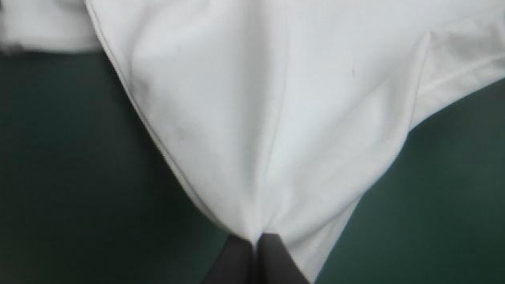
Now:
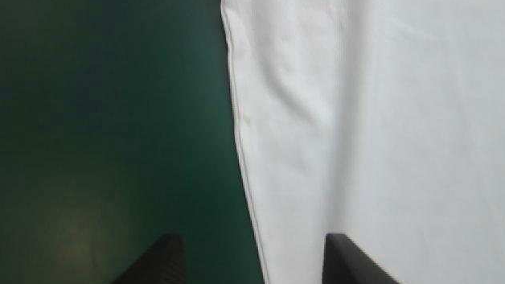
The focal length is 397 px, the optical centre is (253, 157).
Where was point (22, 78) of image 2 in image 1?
out of view
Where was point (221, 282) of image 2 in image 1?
out of view
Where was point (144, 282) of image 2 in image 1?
on the gripper
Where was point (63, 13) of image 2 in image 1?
out of view
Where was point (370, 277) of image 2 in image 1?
on the gripper
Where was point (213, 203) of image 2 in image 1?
out of view
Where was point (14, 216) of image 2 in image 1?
out of view
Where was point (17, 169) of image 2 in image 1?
out of view
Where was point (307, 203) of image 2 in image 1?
out of view
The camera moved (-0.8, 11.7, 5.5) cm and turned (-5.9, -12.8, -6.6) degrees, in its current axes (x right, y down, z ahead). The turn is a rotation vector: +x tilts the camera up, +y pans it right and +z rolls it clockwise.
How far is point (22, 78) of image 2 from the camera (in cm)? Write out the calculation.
Same point in image 1: out of view, so can't triangulate
Depth ≈ 24.4 cm
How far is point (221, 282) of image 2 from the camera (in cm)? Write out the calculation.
Same point in image 1: out of view, so can't triangulate
Depth ≈ 24.4 cm
